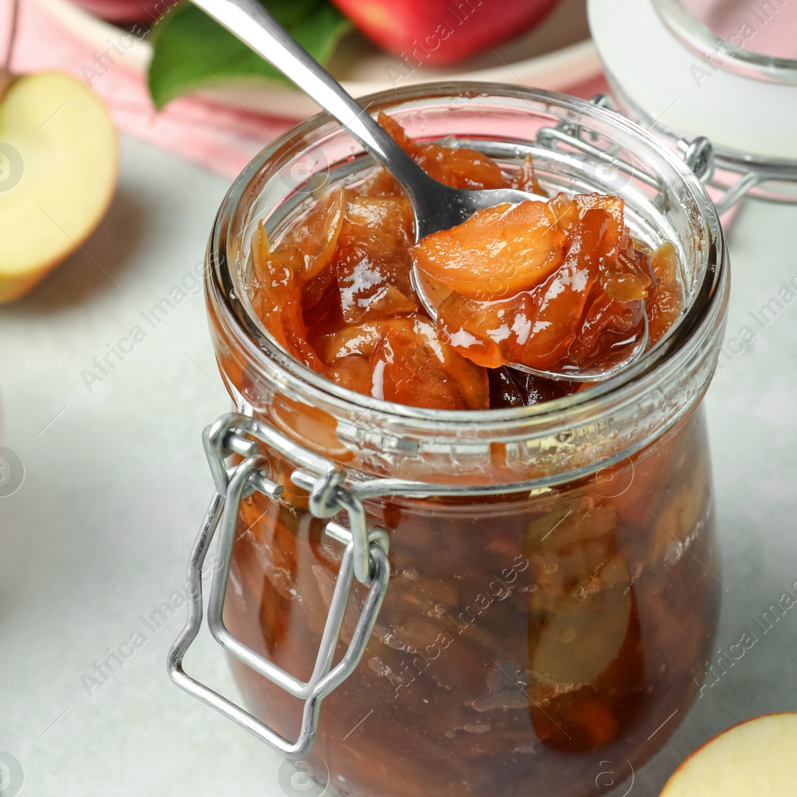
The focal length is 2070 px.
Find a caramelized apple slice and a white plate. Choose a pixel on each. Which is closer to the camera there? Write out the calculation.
Caramelized apple slice: at (405, 365), depth ≈ 33.9 cm
White plate: at (557, 37), depth ≈ 54.1 cm
Compare the depths: 33.9 < 54.1
Closer: caramelized apple slice
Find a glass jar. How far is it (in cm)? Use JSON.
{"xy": [479, 510], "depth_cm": 32.6}
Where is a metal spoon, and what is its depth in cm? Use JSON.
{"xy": [269, 40], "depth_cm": 37.8}
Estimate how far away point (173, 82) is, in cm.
50.3
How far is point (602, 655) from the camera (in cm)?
35.1
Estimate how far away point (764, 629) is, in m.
0.415
